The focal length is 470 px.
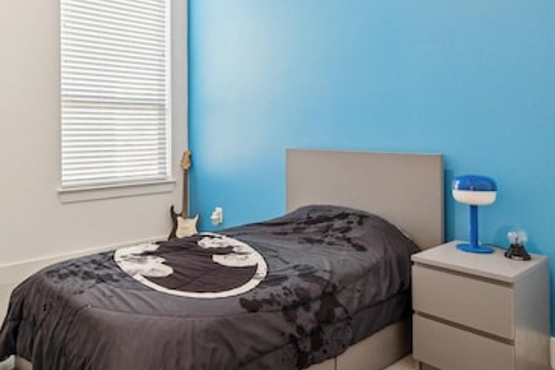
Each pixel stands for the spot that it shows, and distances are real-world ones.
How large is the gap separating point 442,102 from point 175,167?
2.47 metres

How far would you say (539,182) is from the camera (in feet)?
8.08

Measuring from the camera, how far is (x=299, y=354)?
186 cm

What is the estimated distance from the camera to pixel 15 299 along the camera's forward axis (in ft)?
6.65

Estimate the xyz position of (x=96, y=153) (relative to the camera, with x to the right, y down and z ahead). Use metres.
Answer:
(-1.51, -0.25, 3.69)

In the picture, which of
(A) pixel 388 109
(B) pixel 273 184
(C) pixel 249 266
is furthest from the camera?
(B) pixel 273 184

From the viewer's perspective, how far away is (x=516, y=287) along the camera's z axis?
206cm

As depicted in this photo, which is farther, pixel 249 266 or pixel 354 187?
pixel 354 187

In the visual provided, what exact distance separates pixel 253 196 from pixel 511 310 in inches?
85.0

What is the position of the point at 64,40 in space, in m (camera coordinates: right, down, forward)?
(-1.67, -1.14, 3.37)

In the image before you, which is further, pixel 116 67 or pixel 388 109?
pixel 116 67

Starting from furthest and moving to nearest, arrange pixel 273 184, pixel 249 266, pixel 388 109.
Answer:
pixel 273 184, pixel 388 109, pixel 249 266

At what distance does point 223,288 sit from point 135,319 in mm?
422

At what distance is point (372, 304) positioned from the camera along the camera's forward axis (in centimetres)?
225

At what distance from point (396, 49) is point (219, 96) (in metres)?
1.68

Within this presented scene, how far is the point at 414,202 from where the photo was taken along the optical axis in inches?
110

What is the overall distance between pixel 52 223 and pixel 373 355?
2.48 metres

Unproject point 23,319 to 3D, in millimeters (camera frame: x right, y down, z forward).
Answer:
(-1122, 594, 1984)

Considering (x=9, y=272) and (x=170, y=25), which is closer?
(x=9, y=272)

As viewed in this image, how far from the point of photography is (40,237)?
338 cm

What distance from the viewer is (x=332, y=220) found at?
2.79 meters

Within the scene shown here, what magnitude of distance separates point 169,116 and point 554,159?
9.62 ft

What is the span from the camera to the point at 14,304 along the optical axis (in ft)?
6.64
